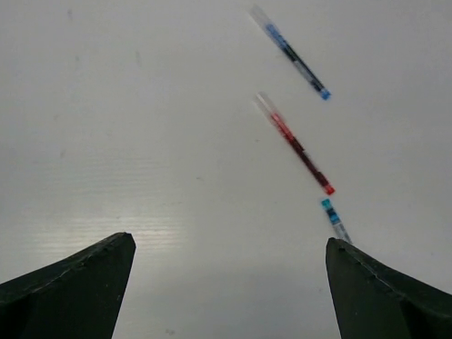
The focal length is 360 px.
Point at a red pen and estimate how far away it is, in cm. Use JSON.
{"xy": [265, 103], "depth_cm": 40.9}
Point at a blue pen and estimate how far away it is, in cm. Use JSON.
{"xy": [258, 14], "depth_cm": 42.6}
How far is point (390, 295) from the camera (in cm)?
8.6
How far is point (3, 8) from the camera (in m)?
0.376
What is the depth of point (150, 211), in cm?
36.8
